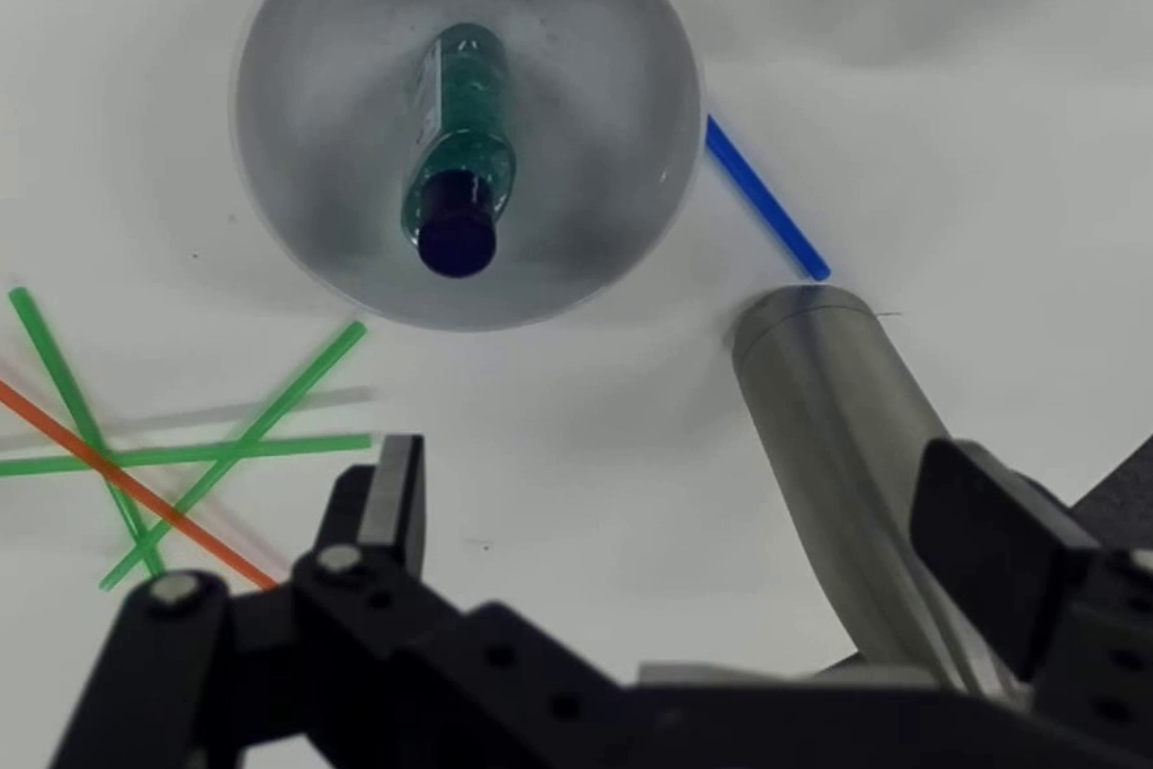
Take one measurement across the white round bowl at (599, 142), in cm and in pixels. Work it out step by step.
True size ≈ 15.3 cm
Opposite edges: (232, 118), (704, 118)
Size in pixels = 704 − 232 = 472 px
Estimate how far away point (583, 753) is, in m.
0.078
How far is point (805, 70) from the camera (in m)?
0.365
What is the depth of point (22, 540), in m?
0.530
